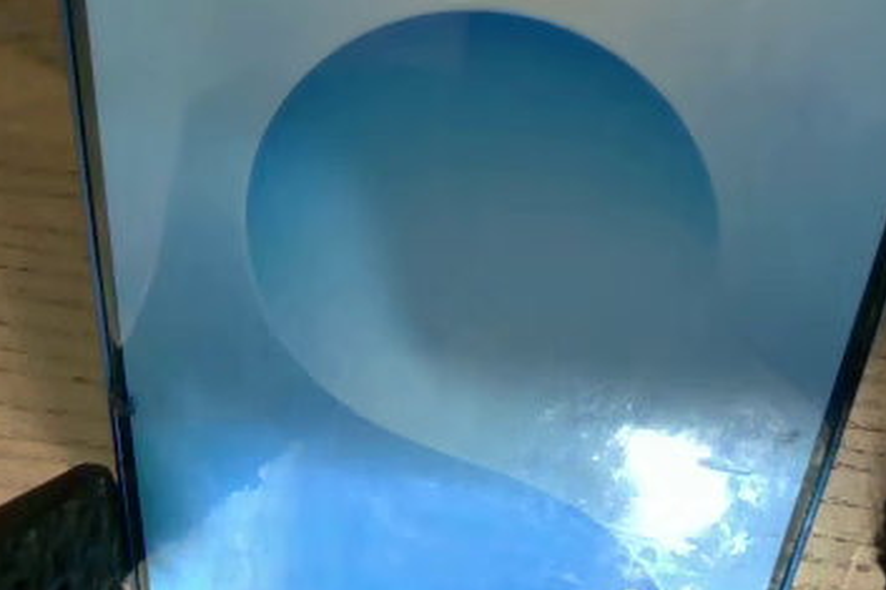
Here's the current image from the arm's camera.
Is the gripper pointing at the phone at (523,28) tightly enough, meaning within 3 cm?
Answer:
No
